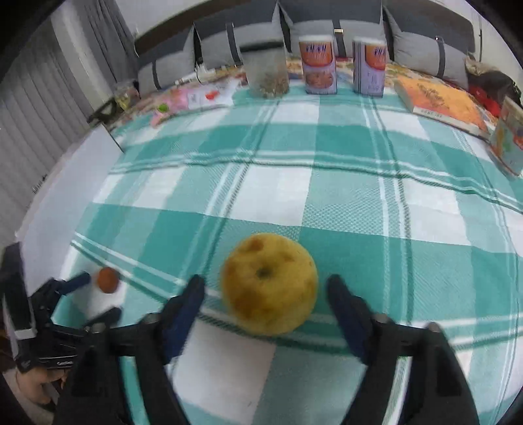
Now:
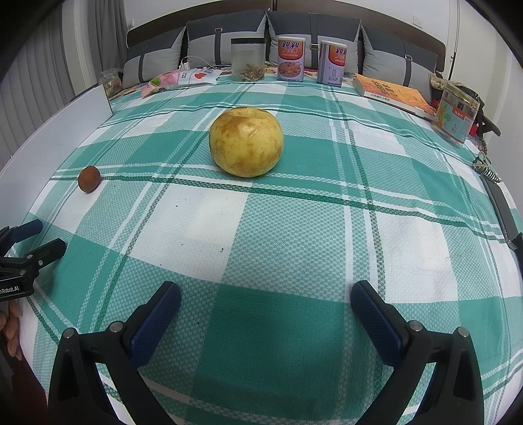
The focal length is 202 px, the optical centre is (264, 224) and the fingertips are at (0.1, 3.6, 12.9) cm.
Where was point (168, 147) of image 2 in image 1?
[181, 246]
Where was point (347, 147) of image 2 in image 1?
[400, 248]
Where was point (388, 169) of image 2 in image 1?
[445, 281]
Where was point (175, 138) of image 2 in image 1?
[186, 226]
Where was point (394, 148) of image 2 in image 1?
[454, 232]
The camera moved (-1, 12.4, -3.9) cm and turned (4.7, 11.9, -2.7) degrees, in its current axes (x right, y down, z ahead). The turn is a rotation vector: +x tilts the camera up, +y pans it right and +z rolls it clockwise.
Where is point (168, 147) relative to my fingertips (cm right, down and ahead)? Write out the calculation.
In image 1: (181, 246)
Lens distortion: too large to triangulate
Depth ~ 20.8 cm
Right of the camera ~ -11.5 cm
Down from the camera ~ -9.2 cm
From the fingertips = (right, down, depth) - fingertips = (-11.5, -9.2, 20.8) - (0.1, 3.6, 12.9) = (-11.6, -12.8, 7.9) cm
Between the fingers? no
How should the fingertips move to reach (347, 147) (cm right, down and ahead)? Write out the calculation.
In image 1: (400, 248)
Lens distortion: too large to triangulate
Depth ~ 20.2 cm
Right of the camera ~ 9.4 cm
Down from the camera ~ -8.7 cm
From the fingertips = (right, down, depth) - fingertips = (9.4, -8.7, 20.2) - (0.1, 3.6, 12.9) = (9.3, -12.3, 7.3) cm
Between the fingers? no
